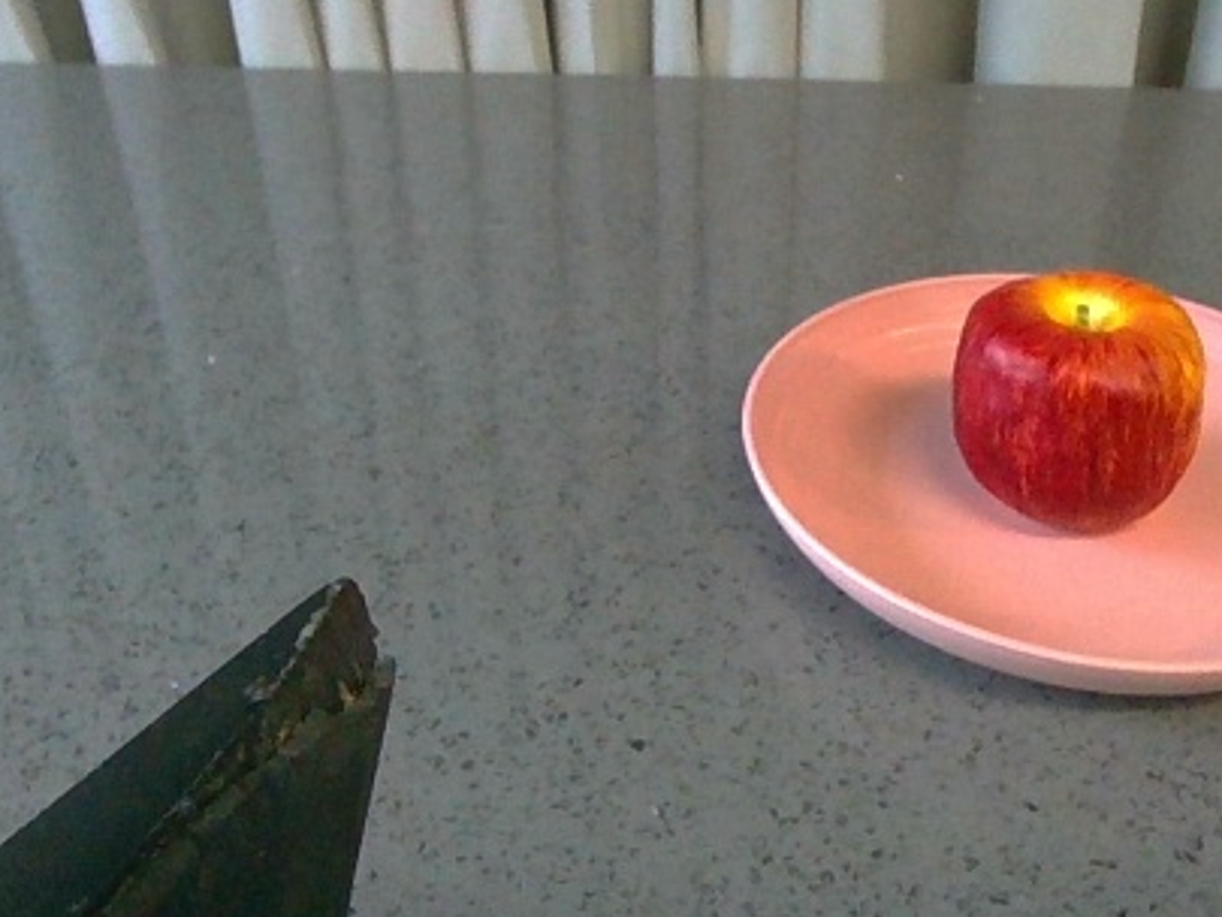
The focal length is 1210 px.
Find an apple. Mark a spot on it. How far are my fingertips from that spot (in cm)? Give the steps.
Where the fingertips would meet: pixel (856, 596), depth: about 10.2 cm
Apple: pixel (1084, 363), depth: about 31.2 cm
Ahead = object depth - fingertip depth = 31.2 - 10.2 = 21.0 cm
Right of the fingertips: about 7.7 cm
Down from the fingertips: about -1.6 cm
Distance = sqrt(ahead^2 + right^2 + down^2) = sqrt(21.0^2 + 7.7^2 + (-1.6)^2) = 22.4 cm
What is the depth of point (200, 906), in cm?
7.3
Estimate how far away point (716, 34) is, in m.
0.72
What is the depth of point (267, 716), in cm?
8.0
